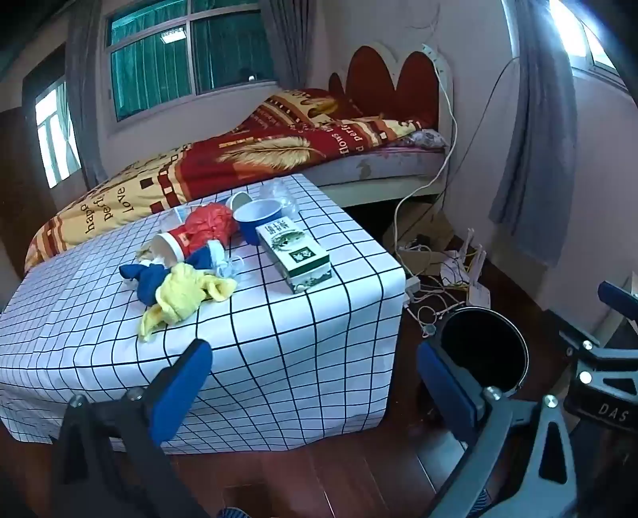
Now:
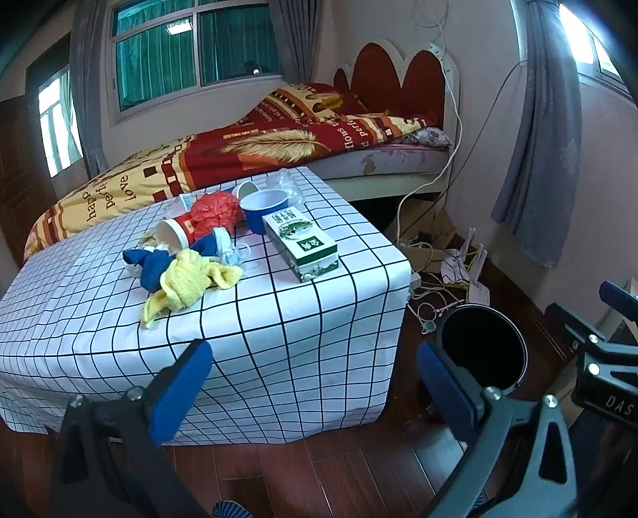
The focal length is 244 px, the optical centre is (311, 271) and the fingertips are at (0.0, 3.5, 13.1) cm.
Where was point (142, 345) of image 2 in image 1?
[141, 358]
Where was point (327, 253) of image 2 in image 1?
[319, 263]
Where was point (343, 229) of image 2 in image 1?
[337, 237]
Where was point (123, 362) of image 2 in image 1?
[122, 374]
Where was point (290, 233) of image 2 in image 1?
[283, 244]
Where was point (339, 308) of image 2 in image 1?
[333, 318]
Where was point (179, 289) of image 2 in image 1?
[174, 303]
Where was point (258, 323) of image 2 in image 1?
[252, 335]
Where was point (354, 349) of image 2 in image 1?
[351, 357]
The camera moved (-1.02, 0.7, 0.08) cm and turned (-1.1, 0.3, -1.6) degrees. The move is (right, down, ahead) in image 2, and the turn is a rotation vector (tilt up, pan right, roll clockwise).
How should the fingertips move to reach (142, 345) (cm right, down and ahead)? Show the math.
In image 1: (141, 358)
Lens distortion: too large to triangulate
Depth ≈ 23.2 cm
Right of the camera ≈ -20.3 cm
Down from the camera ≈ 8.9 cm
Offset = (right, down, depth) − fingertips = (-20.3, 8.9, 23.2) − (0.0, 3.5, 13.1) = (-20.3, 5.4, 10.1) cm
Between the fingers? no
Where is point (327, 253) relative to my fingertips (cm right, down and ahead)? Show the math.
In image 1: (319, 263)
Lens distortion: small
Corrected for the turn = (319, 263) rotated by (1.1, -0.3, 1.6) degrees = (318, 259)
Parallax in x = 318 − 327 = -9 px, too small to triangulate
Depth ≈ 27.9 cm
Right of the camera = (x − centre x) × depth ÷ focal length = (327 − 311) × 27.9 ÷ 244 = 1.8 cm
Down from the camera = (y − centre y) × depth ÷ focal length = (253 − 271) × 27.9 ÷ 244 = -2.1 cm
Offset = (right, down, depth) − fingertips = (1.8, -2.1, 27.9) − (0.0, 3.5, 13.1) = (1.8, -5.6, 14.8) cm
Between the fingers? no
